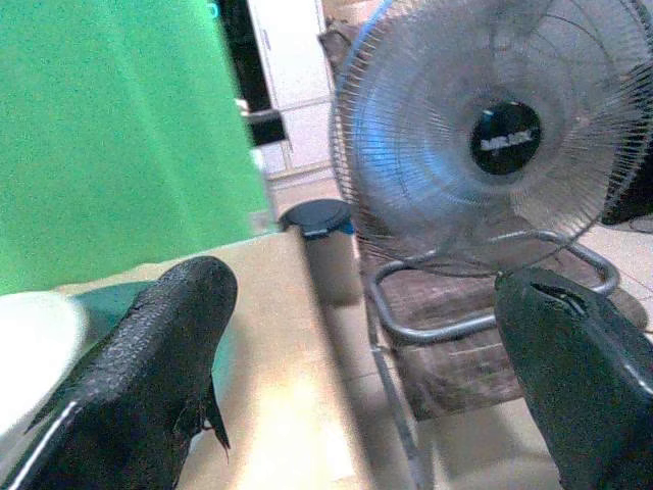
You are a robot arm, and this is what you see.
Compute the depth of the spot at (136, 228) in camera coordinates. 411mm
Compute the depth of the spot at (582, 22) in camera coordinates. 494mm
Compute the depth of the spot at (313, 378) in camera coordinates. 262mm
